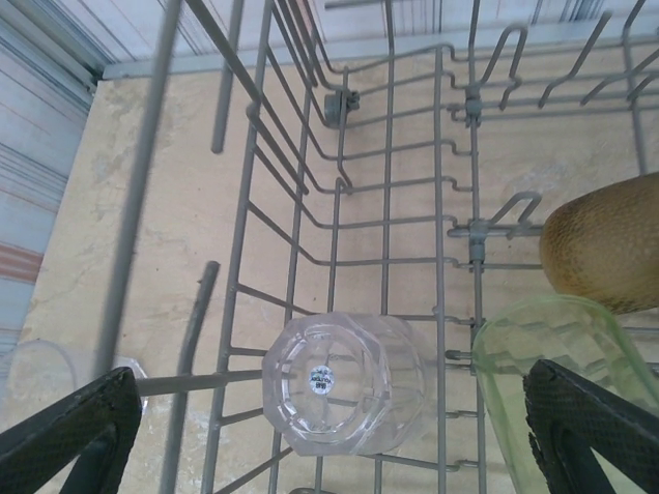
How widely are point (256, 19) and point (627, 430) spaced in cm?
46.1

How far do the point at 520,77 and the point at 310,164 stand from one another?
0.652 feet

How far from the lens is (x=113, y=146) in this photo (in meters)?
0.443

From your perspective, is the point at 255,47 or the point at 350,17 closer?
the point at 350,17

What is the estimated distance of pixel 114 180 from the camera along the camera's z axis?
428 mm

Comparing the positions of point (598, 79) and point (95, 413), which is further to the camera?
point (598, 79)

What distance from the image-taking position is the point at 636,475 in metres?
0.064

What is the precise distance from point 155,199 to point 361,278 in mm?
228

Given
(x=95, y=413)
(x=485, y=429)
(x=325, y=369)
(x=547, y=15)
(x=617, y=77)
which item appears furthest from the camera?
(x=547, y=15)

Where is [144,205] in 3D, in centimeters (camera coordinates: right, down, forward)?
(-18.9, -4.2, 40.9)

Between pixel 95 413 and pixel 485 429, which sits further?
pixel 485 429

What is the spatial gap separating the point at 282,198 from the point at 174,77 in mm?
213

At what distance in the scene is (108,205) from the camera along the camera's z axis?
0.420 meters

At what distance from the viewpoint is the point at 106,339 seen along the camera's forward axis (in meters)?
0.099

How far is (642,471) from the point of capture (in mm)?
62

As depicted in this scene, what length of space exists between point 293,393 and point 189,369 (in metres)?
0.075

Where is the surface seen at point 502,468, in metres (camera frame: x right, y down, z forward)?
(0.117, 0.151, 0.274)

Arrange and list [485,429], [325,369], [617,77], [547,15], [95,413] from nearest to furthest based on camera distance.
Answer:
[95,413], [325,369], [485,429], [617,77], [547,15]

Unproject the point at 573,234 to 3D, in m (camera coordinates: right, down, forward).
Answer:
(0.136, -0.007, 0.225)

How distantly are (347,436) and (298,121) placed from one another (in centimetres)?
29.9

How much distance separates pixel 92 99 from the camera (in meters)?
0.502

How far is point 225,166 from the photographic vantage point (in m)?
0.400

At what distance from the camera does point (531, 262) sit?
30.5 cm
